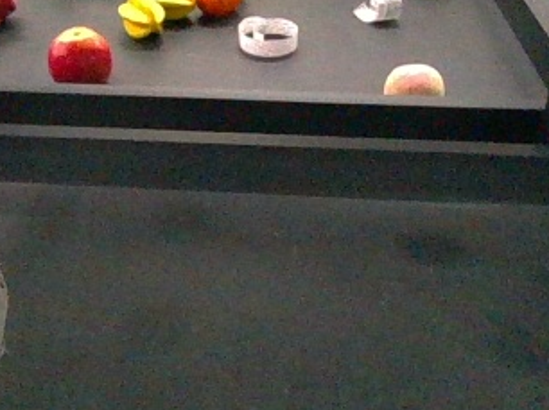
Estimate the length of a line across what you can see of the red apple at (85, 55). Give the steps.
Real size ≈ 8.8 cm
Opposite edges: (49, 55), (110, 55)
Apparent size = 110 − 49 = 61 px
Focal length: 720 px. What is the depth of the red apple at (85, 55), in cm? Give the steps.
Distance = focal length × real size / apparent size = 720 × 8.8 / 61 = 103.9 cm
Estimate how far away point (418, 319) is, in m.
0.66
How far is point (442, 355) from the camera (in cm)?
62.3
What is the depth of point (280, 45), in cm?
112.7
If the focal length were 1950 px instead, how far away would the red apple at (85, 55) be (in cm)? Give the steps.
Distance = focal length × real size / apparent size = 1950 × 8.8 / 61 = 281.3 cm
